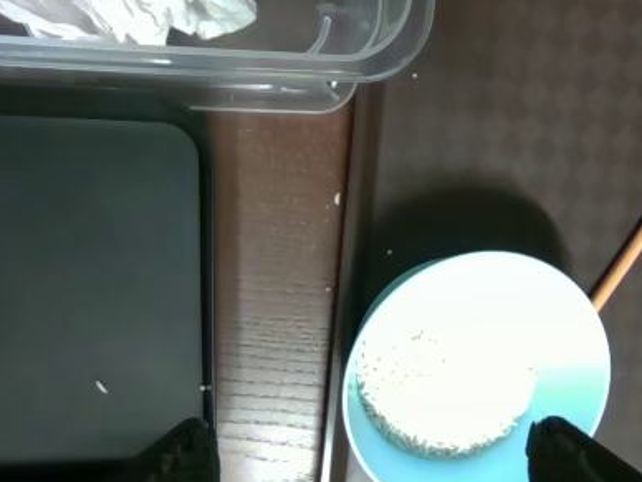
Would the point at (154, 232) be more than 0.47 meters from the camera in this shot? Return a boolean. false
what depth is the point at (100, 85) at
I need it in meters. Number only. 0.23
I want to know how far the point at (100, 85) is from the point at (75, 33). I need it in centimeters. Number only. 3
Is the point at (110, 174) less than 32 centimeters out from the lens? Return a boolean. true
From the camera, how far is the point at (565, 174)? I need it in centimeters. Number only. 26
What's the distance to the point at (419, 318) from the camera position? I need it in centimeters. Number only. 25
